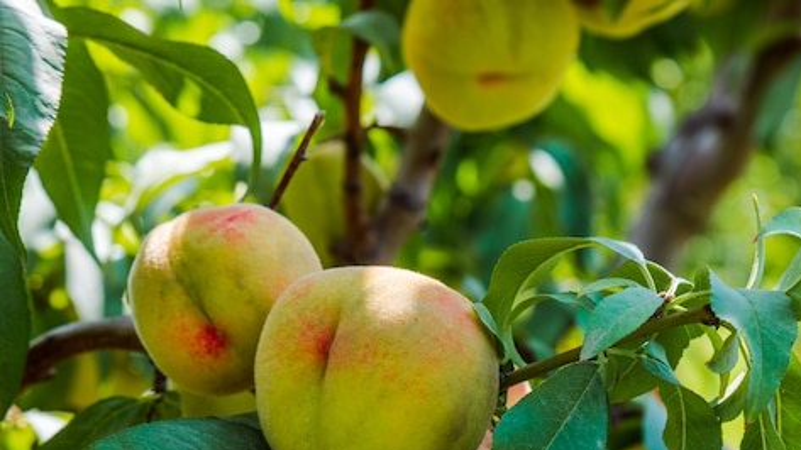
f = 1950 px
Less than 0.26 m between the lens and the unripe green peach at [375, 383]? Reply YES or NO. -> NO.
Which is the more faraway one, pixel [710, 417] or pixel [87, 82]? -> Pixel [87, 82].
I want to know how far pixel [398, 351] is from the camera. Give it in meters. -> 0.566 m.
Find the real distance, not the image one, between pixel [217, 352] and the unripe green peach at [375, 383]. Give it in meters. -> 0.075 m.
Distance of pixel [87, 82] relative to pixel [398, 351]? Give it in meters. -> 0.191 m.
depth from camera for pixel [217, 352]
Give it in meters. -> 0.616 m.
